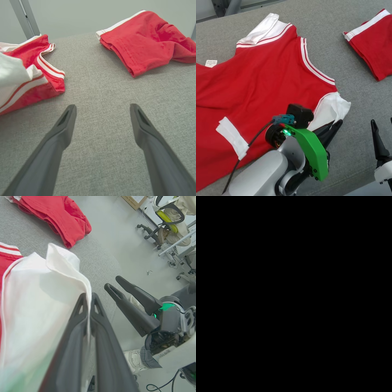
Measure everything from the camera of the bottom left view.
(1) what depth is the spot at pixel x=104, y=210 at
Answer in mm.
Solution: 1900 millimeters.
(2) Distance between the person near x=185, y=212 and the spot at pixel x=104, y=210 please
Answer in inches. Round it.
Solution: 46 inches.
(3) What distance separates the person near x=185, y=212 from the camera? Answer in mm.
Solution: 1960 millimeters.
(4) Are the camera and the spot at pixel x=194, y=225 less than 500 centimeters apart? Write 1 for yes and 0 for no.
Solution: 1
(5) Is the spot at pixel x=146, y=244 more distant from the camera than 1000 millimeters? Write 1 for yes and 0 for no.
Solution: 1
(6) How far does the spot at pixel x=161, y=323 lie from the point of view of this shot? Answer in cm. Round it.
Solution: 17 centimeters.
